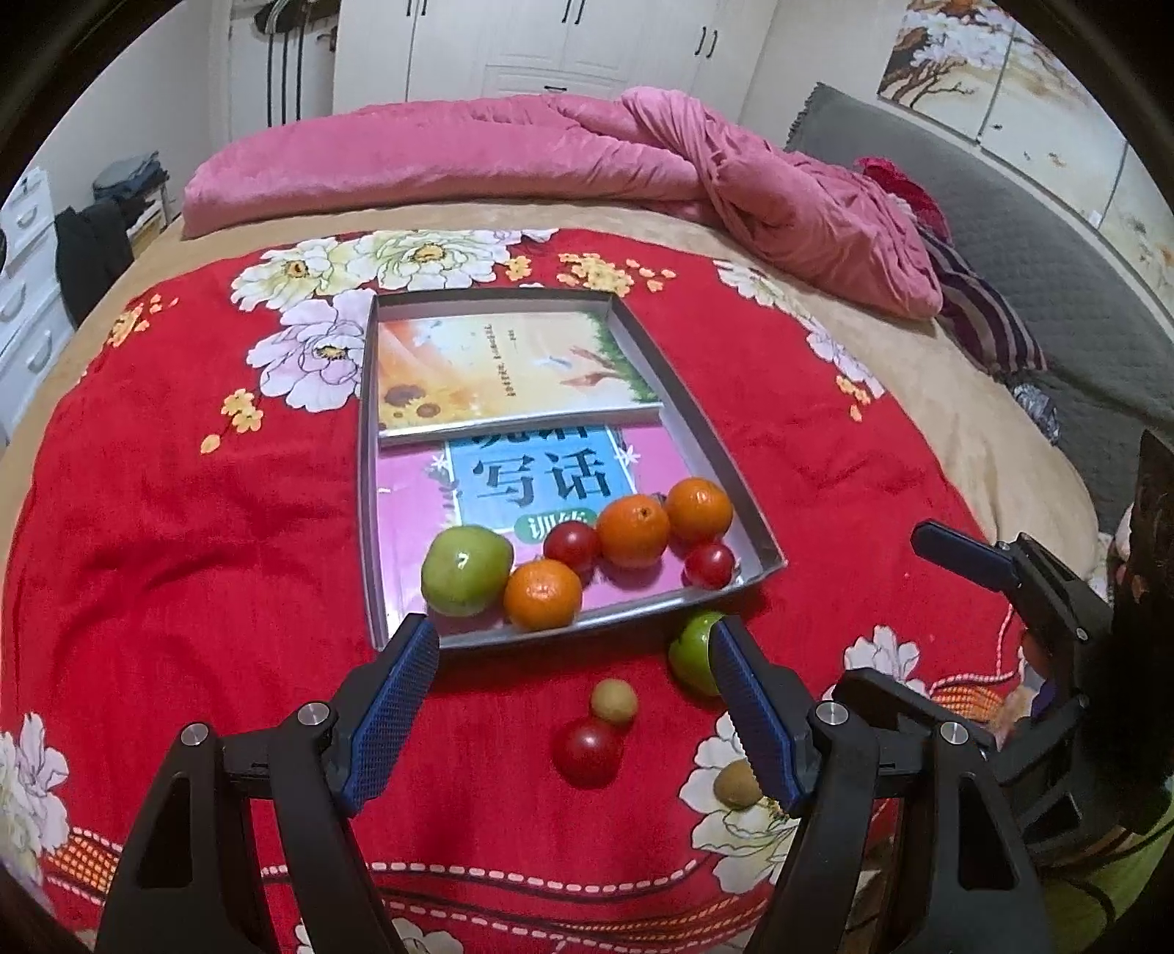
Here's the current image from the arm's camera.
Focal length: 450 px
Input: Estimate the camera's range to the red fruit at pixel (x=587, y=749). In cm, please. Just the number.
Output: 18.5
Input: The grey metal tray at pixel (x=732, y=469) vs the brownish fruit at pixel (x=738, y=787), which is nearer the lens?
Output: brownish fruit
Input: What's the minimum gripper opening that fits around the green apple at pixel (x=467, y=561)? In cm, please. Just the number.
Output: 4.0
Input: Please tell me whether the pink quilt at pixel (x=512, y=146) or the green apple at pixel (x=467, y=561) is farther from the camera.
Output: pink quilt
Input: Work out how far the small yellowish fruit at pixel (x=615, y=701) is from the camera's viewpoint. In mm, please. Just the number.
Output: 204
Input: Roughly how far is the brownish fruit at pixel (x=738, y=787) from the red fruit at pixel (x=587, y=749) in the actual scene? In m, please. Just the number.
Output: 0.083
